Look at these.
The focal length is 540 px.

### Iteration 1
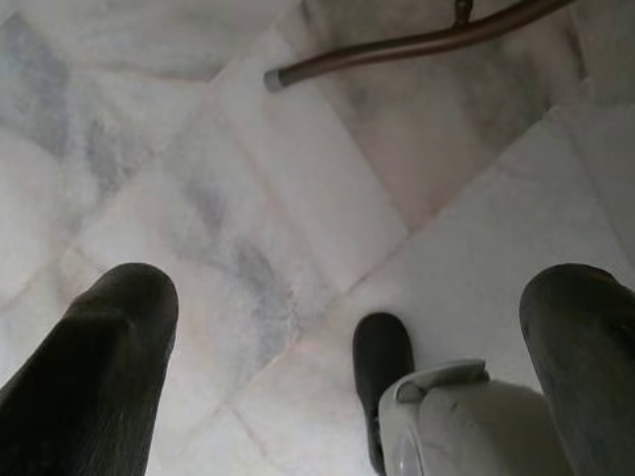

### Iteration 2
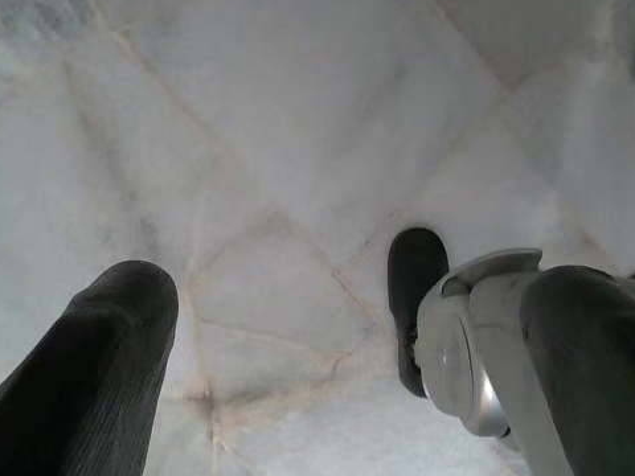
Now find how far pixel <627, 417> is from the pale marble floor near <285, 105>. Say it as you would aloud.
fifty-seven centimetres

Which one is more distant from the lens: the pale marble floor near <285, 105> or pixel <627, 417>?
the pale marble floor near <285, 105>

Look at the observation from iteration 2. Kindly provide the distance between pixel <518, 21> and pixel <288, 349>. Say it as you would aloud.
forty-five centimetres

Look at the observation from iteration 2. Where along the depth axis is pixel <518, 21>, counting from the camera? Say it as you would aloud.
sixty centimetres

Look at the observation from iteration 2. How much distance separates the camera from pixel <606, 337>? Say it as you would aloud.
eight centimetres

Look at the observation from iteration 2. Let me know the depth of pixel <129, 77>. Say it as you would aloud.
sixty-one centimetres

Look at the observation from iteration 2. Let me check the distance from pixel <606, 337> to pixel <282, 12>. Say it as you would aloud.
fifty-nine centimetres

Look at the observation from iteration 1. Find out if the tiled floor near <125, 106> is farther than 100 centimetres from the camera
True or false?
false

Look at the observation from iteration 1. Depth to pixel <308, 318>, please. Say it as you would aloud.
sixty-three centimetres

